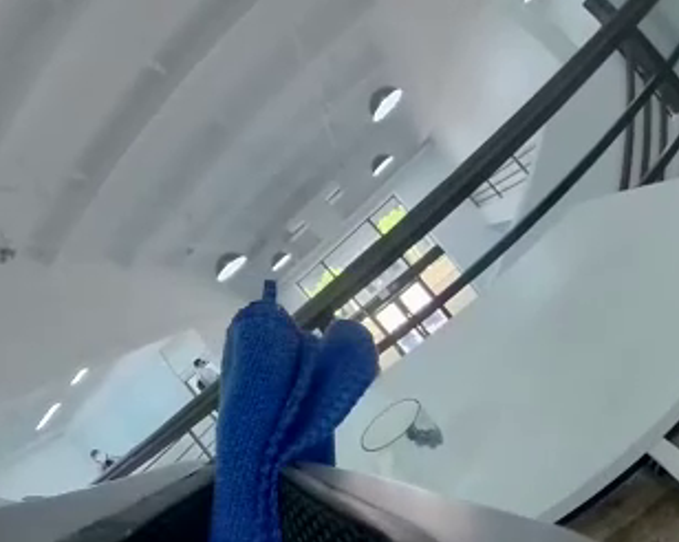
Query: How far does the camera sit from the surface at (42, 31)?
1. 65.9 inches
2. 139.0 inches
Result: 1
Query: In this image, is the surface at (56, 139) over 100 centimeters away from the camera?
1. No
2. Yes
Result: 2
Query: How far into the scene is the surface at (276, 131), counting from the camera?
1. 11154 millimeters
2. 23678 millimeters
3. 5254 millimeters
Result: 3
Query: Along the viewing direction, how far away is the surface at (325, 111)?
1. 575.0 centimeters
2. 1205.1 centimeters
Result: 1
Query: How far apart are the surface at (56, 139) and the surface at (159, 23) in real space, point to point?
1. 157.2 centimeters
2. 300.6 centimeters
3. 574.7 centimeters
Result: 1
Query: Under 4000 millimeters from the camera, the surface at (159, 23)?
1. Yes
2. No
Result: 1
